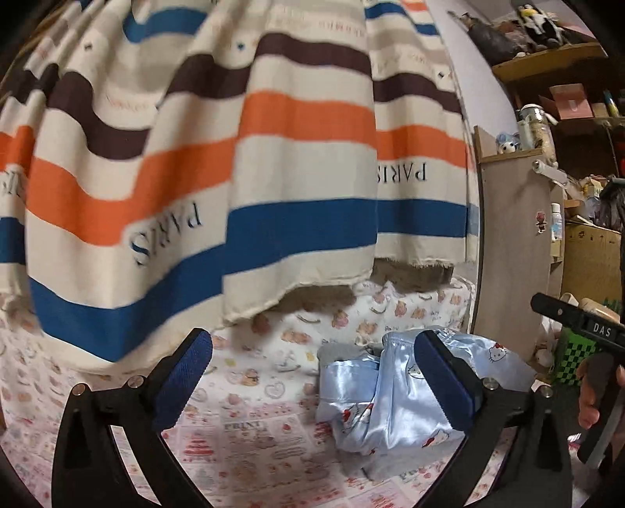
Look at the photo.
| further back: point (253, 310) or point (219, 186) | Point (219, 186). |
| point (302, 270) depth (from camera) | 29.8 cm. |
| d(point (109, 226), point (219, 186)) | 15.9 cm. |
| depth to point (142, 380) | 6.2 cm. |
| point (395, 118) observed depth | 38.2 cm. |
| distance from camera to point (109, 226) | 21.9 cm. |
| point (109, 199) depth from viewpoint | 22.3 cm. |
